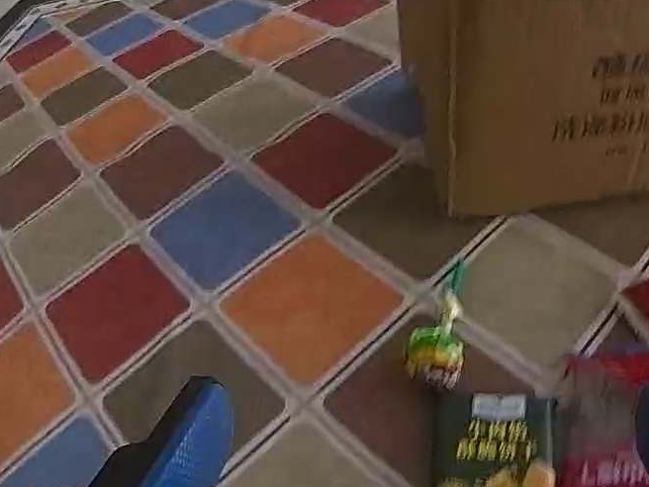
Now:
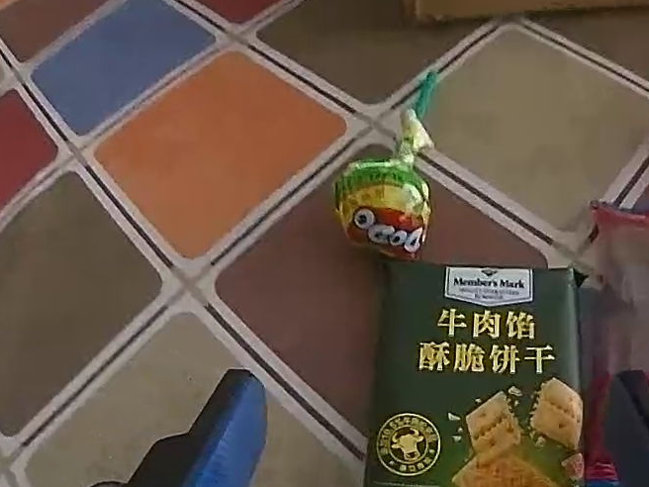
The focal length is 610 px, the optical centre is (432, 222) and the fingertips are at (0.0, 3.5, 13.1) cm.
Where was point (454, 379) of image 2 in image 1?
[478, 462]
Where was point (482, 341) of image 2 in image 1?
[494, 440]
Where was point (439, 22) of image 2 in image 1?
[466, 217]
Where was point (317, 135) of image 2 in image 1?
[383, 303]
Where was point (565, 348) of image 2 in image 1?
[544, 444]
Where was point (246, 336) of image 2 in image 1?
[346, 437]
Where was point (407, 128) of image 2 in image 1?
[446, 302]
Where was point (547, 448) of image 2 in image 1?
out of view
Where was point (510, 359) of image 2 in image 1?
[511, 450]
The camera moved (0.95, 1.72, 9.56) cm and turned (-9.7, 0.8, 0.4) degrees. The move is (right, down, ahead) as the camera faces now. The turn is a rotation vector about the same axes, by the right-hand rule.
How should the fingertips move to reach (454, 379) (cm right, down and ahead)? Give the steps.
Same point in image 1: (478, 462)
Lens distortion: too large to triangulate
Depth by eye ≈ 13.0 cm
Right of the camera = (x - centre x) · depth / focal length = (454 - 432) · 13.0 / 610 = 0.5 cm
Down from the camera = (y - centre y) · depth / focal length = (379 - 222) · 13.0 / 610 = 3.3 cm
From the fingertips = (right, down, depth) - fingertips = (0.5, 3.3, 13.0) - (0.0, 3.5, 13.1) = (0.5, -0.2, -0.1) cm
Is that point where the fingertips would close? yes
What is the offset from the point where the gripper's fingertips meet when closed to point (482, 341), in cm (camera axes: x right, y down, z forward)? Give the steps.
Same point in image 1: (494, 440)
Lens distortion: too large to triangulate
Depth by eye ≈ 13.4 cm
Right of the camera = (x - centre x) · depth / focal length = (482 - 432) · 13.4 / 610 = 1.1 cm
Down from the camera = (y - centre y) · depth / focal length = (341 - 222) · 13.4 / 610 = 2.6 cm
From the fingertips = (right, down, depth) - fingertips = (1.1, 2.6, 13.4) - (0.0, 3.5, 13.1) = (1.1, -0.9, 0.3) cm
Is that point where the fingertips would close? maybe
